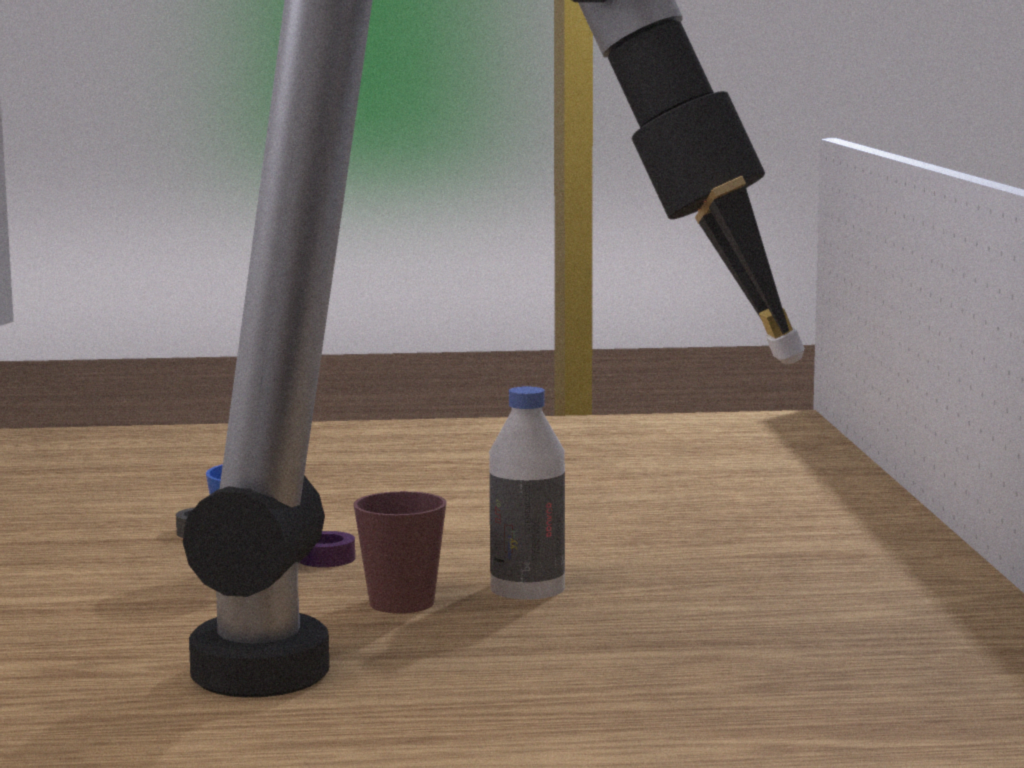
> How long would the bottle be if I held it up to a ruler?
18 centimeters.
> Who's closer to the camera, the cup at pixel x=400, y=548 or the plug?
The plug.
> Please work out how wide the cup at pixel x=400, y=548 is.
6 centimeters.
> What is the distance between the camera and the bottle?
156 centimeters.
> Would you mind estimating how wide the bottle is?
6 centimeters.
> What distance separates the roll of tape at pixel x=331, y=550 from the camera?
167 centimeters.
